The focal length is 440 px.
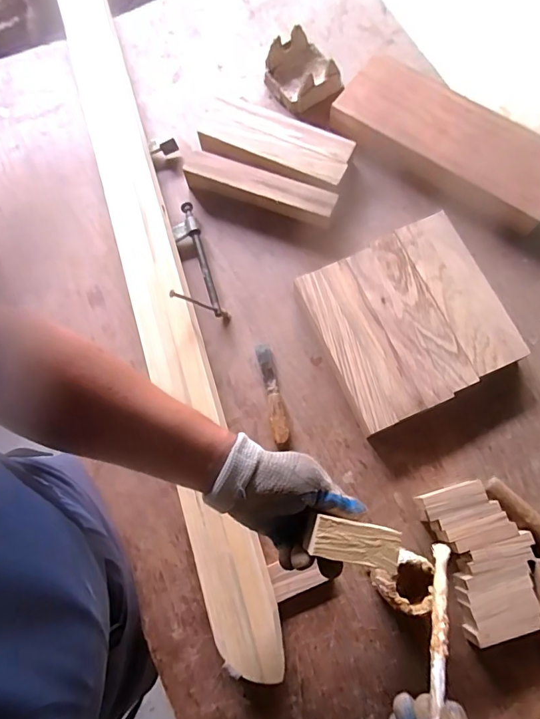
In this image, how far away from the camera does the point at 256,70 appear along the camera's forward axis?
2.693 feet

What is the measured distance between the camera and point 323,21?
86.1 centimetres

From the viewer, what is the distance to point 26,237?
2.468 ft

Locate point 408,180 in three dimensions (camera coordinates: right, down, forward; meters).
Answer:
(0.227, -0.289, 0.737)

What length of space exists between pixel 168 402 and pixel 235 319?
0.319m

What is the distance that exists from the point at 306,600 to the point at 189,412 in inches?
13.20

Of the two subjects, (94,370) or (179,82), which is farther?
(179,82)

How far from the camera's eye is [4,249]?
0.744m

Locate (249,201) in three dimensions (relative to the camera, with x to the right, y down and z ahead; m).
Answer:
(-0.033, -0.253, 0.729)

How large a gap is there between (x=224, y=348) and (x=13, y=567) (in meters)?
0.461

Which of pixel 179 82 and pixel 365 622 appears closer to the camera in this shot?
pixel 365 622

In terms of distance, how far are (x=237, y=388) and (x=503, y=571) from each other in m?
0.420

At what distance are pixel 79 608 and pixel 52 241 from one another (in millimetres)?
629

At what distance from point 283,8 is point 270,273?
0.527 metres

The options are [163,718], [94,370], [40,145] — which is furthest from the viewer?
[163,718]

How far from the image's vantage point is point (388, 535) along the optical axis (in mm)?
394

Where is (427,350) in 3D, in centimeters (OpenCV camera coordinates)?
(22.1, -0.9, 61.0)

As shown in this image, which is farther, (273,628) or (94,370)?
(273,628)

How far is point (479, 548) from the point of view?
0.526m

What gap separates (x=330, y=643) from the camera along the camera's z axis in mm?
537

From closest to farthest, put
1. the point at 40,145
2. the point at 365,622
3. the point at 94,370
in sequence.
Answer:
the point at 94,370 < the point at 365,622 < the point at 40,145

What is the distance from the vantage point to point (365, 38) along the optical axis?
83.4cm

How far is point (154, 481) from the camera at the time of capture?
0.600 meters
